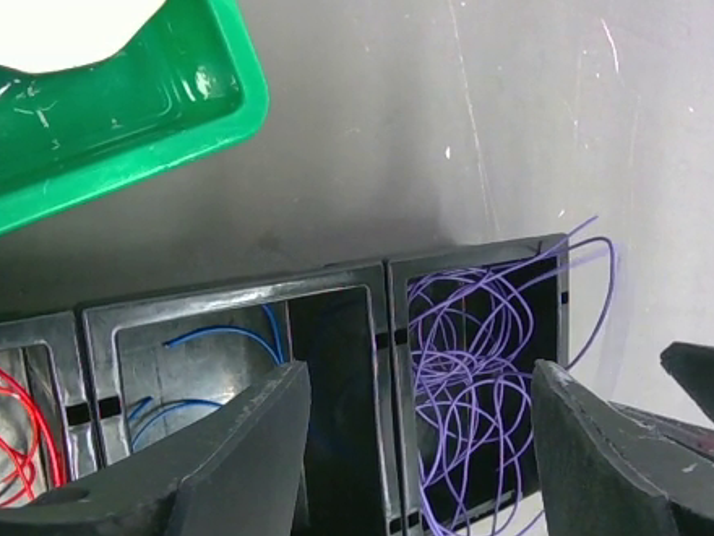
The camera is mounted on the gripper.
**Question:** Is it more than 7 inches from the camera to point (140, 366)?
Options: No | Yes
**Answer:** Yes

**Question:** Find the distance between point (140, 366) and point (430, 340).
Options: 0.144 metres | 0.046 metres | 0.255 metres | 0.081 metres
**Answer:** 0.144 metres

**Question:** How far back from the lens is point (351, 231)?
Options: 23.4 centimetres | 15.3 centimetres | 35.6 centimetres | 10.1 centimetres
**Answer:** 35.6 centimetres

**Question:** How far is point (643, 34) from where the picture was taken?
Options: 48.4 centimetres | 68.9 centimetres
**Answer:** 48.4 centimetres

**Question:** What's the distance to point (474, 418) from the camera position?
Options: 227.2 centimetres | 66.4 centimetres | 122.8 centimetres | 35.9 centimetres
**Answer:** 35.9 centimetres

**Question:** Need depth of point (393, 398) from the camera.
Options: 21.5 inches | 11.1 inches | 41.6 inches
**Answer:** 11.1 inches

